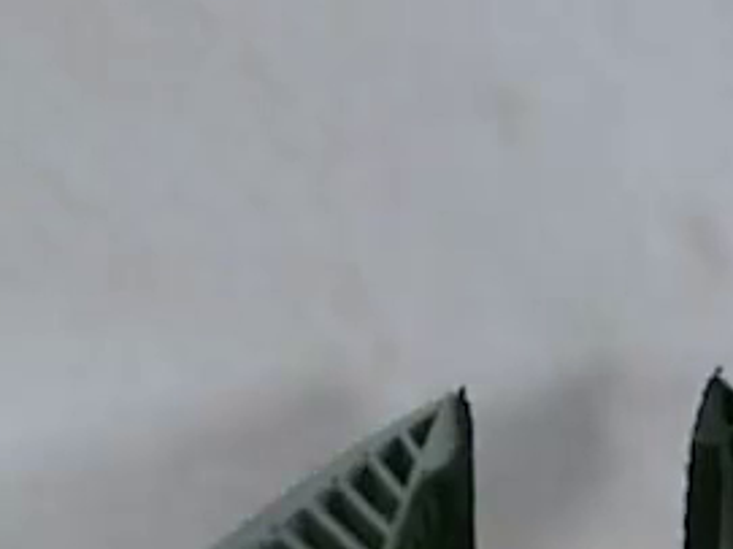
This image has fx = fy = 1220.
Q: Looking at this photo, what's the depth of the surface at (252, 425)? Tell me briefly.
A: Approximately 14.2 cm.
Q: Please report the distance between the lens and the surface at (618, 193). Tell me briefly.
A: 13.2 cm, roughly.
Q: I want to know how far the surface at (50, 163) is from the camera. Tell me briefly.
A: It's 13.8 cm away.
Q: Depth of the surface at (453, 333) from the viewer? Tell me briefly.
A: It's 13.7 cm away.
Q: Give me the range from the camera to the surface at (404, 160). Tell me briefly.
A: About 13.4 cm.
